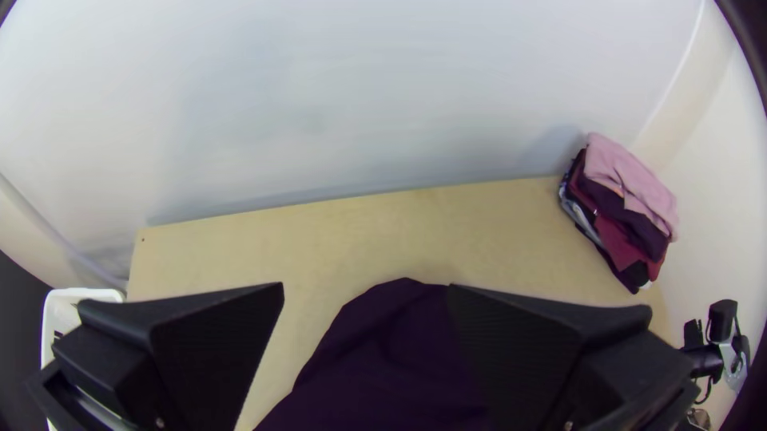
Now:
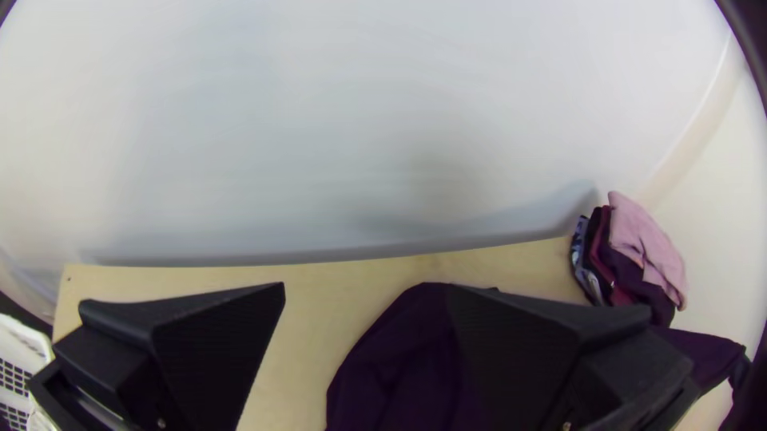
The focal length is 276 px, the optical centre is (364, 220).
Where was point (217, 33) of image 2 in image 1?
[262, 51]
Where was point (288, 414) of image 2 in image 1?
[324, 305]
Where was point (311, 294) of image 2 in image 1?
[340, 220]
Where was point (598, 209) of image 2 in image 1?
[582, 150]
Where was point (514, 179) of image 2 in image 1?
[494, 128]
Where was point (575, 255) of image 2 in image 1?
[561, 190]
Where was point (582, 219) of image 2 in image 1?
[571, 161]
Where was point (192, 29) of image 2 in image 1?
[246, 50]
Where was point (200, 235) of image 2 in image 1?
[255, 189]
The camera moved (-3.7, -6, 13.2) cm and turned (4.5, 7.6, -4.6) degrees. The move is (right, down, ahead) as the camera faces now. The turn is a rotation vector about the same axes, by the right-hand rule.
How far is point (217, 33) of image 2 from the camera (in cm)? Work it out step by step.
Match in image 1: (262, 51)
Lens distortion: too large to triangulate
Depth by eye ≈ 15.4 cm
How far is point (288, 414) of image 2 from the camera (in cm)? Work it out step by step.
Match in image 1: (324, 305)
Lens distortion: too large to triangulate
Depth by eye ≈ 23.4 cm
